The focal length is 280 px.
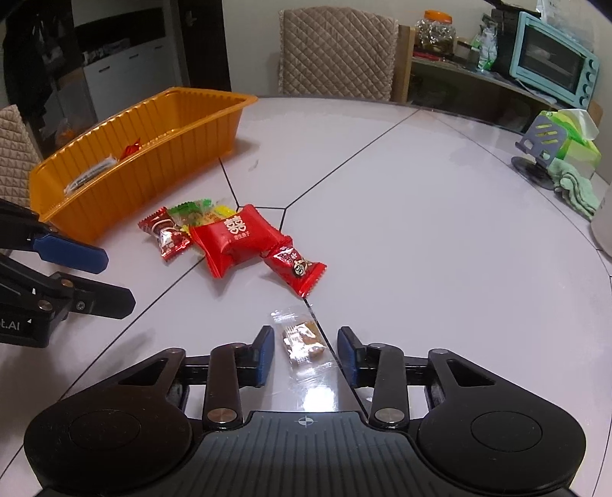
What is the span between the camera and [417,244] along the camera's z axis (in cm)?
22.7

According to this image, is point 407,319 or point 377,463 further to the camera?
point 407,319

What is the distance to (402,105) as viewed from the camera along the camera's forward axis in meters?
0.462

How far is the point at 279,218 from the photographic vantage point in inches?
9.80

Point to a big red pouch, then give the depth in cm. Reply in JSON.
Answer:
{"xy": [233, 238], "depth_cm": 19.4}

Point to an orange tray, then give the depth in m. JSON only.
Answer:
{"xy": [183, 152], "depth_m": 0.265}

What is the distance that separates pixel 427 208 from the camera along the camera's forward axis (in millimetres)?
258

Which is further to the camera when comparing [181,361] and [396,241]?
[396,241]

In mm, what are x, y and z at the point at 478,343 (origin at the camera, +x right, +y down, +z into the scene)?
(121, 56, 168)

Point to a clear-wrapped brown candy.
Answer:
(303, 338)

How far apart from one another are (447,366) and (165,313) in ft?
0.599

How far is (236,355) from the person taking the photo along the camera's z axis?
0.092 metres

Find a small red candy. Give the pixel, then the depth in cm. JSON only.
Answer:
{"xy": [296, 267], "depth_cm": 19.2}

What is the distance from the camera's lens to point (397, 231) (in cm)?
23.7

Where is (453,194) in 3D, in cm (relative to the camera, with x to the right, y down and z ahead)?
(16.3, -7.7, 27.6)

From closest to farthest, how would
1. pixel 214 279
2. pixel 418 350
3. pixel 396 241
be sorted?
pixel 418 350, pixel 214 279, pixel 396 241

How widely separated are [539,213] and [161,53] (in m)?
3.107

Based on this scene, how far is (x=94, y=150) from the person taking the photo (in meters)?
0.308

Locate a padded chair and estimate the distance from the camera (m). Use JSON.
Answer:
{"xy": [339, 57], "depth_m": 0.842}

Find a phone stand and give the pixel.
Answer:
(539, 152)

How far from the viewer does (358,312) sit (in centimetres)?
18.8

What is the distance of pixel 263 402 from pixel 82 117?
7.805 feet

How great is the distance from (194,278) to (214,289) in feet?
0.067
